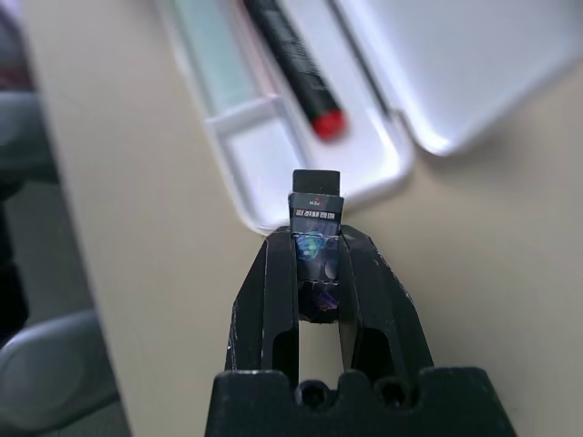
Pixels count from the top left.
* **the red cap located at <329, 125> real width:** 14mm
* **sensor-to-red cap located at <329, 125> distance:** 168mm
